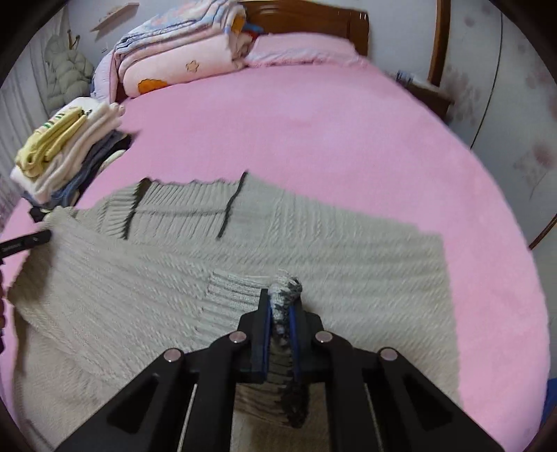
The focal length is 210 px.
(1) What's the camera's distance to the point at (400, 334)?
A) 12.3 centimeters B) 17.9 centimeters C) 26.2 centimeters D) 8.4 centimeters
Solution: A
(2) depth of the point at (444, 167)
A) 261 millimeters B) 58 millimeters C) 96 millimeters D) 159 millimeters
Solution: A
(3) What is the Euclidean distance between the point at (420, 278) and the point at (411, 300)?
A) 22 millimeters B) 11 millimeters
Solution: A
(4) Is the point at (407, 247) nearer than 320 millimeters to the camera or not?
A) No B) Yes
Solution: B
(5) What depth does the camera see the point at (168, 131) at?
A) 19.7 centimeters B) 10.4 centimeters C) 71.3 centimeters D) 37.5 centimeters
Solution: D
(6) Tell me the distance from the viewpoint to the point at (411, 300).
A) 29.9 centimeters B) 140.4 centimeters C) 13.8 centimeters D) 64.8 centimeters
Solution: C
